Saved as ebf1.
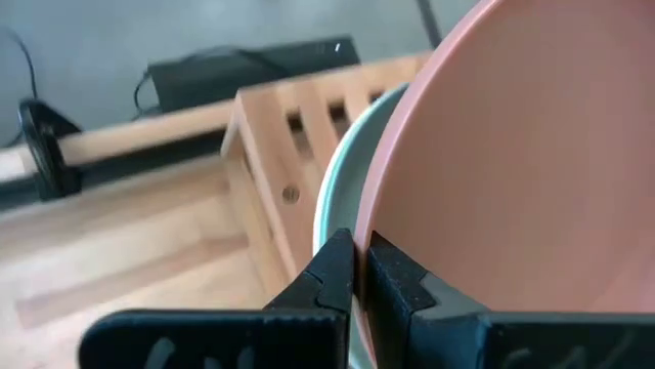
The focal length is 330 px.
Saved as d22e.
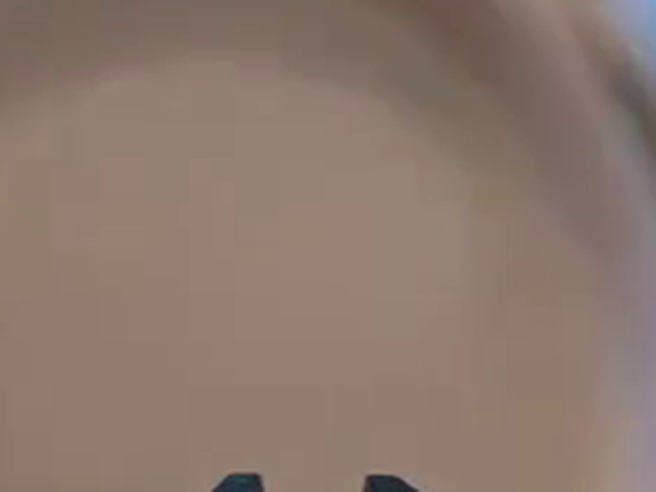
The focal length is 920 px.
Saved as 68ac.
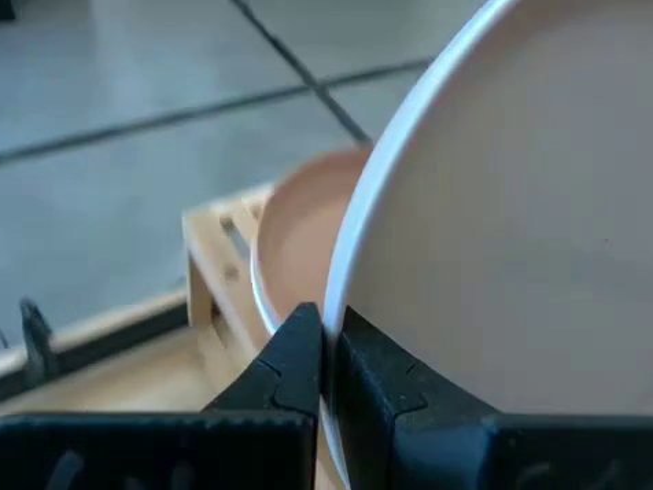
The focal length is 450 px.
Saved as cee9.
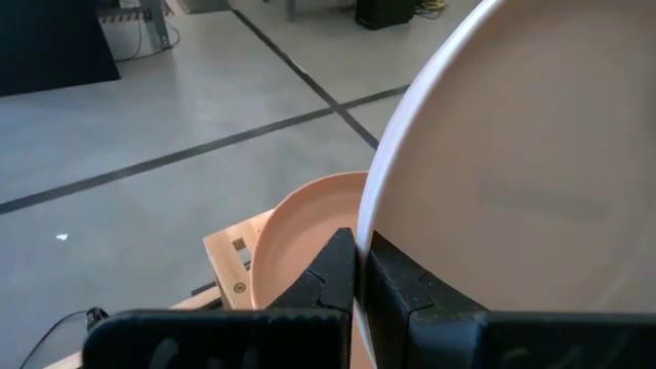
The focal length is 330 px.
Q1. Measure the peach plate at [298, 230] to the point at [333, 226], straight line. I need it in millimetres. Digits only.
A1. 33

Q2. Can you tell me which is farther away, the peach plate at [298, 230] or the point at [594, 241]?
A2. peach plate at [298, 230]

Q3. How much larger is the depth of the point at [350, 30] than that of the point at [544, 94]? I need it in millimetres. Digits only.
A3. 3075

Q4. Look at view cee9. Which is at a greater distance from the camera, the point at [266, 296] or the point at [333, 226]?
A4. point at [333, 226]

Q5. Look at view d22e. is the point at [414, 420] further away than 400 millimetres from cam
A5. nope

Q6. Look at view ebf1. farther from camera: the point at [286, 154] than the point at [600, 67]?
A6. yep

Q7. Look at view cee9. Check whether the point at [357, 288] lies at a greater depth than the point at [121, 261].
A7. nope

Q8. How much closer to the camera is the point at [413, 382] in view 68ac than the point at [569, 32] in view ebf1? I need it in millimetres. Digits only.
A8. 40

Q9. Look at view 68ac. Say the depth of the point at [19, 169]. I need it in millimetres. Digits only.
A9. 1502

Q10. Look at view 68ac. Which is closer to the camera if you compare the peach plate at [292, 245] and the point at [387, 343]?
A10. point at [387, 343]

